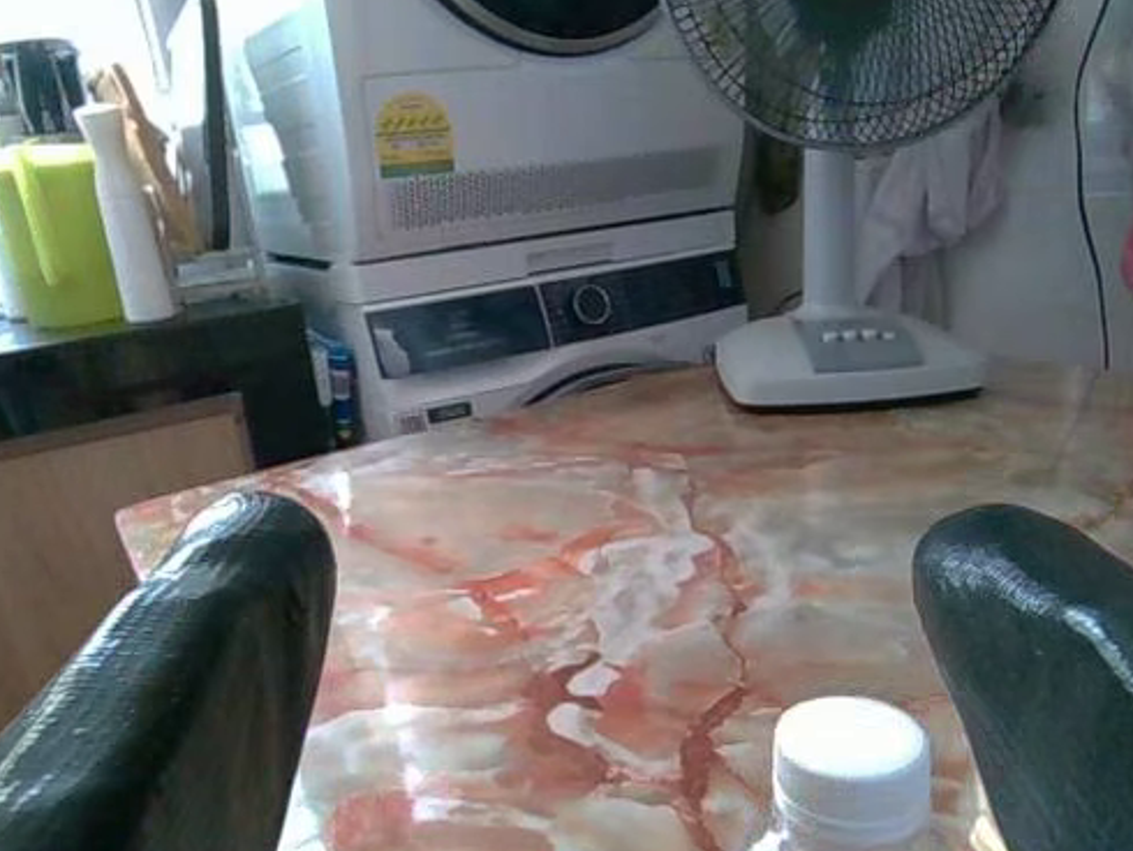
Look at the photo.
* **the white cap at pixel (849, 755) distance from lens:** 0.177 meters.
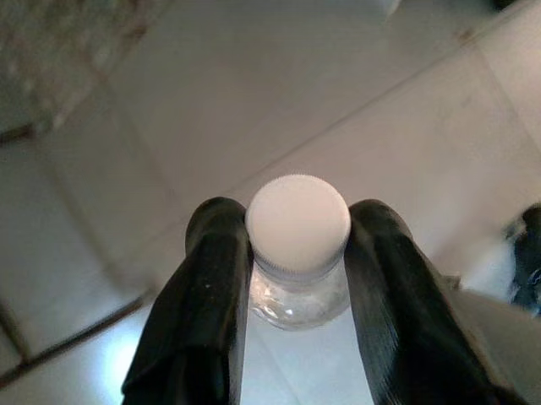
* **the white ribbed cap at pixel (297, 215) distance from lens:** 0.089 meters.
